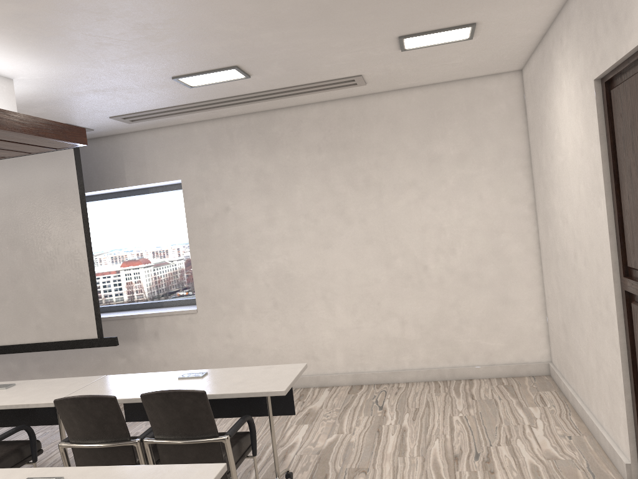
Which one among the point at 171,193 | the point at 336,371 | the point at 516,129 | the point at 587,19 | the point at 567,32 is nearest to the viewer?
the point at 587,19

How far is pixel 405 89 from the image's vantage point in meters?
5.47

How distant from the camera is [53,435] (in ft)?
17.2

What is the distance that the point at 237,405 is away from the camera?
12.5 ft

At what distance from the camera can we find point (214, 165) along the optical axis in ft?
19.4

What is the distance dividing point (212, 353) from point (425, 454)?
2.88 meters

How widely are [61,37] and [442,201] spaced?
3622mm

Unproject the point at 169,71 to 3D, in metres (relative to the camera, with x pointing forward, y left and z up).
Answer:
(4.02, 1.09, 1.22)

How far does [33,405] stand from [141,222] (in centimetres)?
333

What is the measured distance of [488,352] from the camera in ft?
17.9

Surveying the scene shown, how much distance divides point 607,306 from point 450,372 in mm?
2397

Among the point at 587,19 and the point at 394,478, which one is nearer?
the point at 587,19

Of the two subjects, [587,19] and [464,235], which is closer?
[587,19]

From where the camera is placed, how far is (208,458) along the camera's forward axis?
298 cm

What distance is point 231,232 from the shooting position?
5914 millimetres

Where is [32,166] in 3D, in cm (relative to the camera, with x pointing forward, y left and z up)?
(563, 292, 75)

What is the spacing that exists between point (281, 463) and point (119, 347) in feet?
9.83

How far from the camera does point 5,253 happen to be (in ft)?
18.9

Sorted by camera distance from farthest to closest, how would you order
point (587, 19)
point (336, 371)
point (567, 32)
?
point (336, 371), point (567, 32), point (587, 19)

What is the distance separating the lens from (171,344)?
6.13m

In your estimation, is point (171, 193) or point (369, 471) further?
point (171, 193)

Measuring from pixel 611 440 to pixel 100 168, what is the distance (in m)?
5.47

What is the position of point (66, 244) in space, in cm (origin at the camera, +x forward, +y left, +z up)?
(560, 256, -5)
